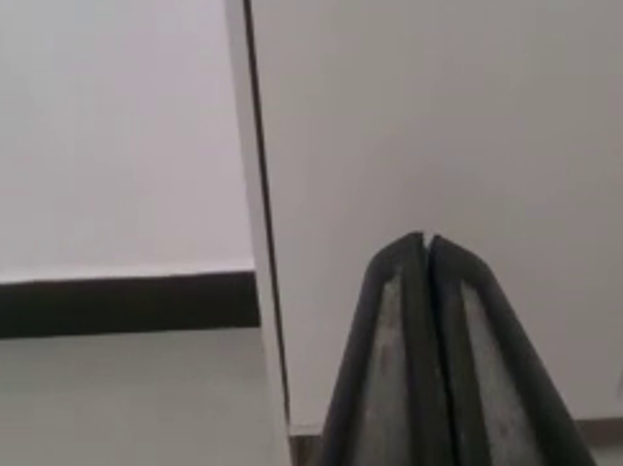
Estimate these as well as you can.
How far is the spot at (257, 231) from me, looking through this camera (mm)? Answer in a sentence. The spot at (257, 231) has a depth from the camera of 470 mm.
How do the spot at (196, 318) and the spot at (580, 144) compare, which is closer to the camera? Answer in a sentence. In this photo, of the spot at (196, 318) and the spot at (580, 144), the one closer to the camera is the spot at (580, 144).
How far away from the viewer does the spot at (260, 167) sit (mm)? Use a full sentence. The distance between the camera and the spot at (260, 167) comes out to 448 mm.
Can you tell how far the spot at (519, 62) is from the camera (mm)? Answer in a sentence. Along the camera's viewing axis, the spot at (519, 62) is 430 mm out.
What's the z-distance of the spot at (247, 341) from the camera (mm)? Answer in a sentence. From the viewpoint of this photo, the spot at (247, 341) is 860 mm away.
Give me the range from the camera to the spot at (596, 239). (Unit: mm) Tell me briefly. The depth of the spot at (596, 239) is 499 mm.
So how far is the spot at (260, 167) from the spot at (596, 239) (mm)? Answer in a sentence. The actual distance between the spot at (260, 167) and the spot at (596, 239) is close to 208 mm.
